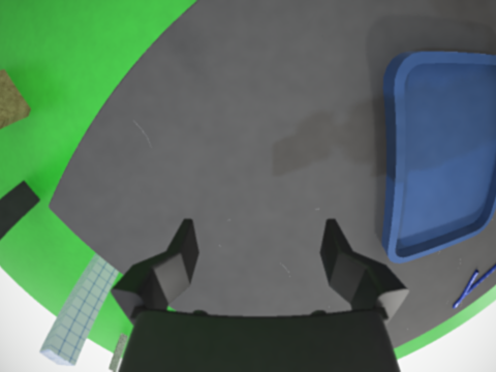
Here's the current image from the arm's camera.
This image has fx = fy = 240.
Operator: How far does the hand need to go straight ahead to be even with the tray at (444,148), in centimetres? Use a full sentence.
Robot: Along the gripper's pointing direction, the tray at (444,148) lies ahead of the fingertips by 5 centimeters.
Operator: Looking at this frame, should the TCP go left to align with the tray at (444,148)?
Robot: no
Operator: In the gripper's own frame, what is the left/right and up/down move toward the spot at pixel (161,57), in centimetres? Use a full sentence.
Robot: To aim the arm at the spot at pixel (161,57), jog it 6 centimeters left and 9 centimeters up.
